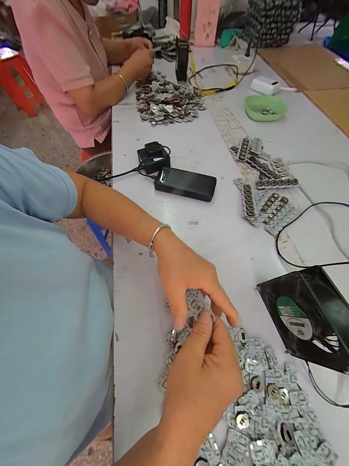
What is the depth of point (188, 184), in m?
0.42
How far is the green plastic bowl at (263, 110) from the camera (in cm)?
60.9
